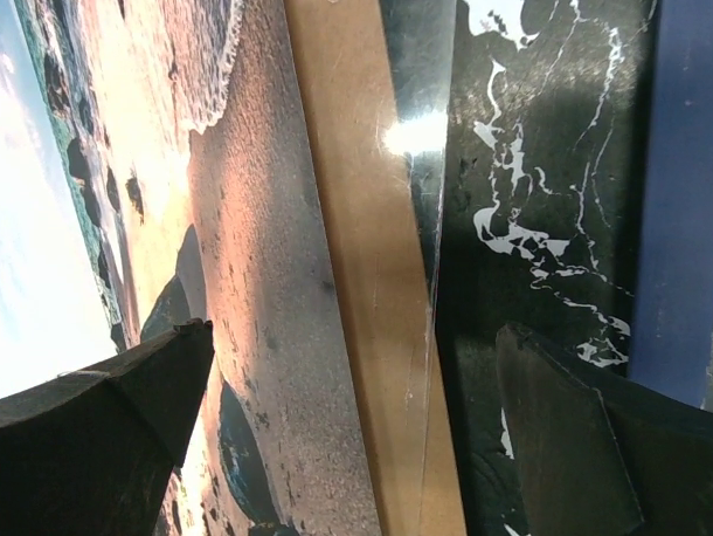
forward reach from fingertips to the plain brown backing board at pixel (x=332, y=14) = 0.076 metres.
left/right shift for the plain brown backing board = 0.004 metres to the left.
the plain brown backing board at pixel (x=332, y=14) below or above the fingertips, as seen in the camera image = Above.
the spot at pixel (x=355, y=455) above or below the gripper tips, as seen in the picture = Below.
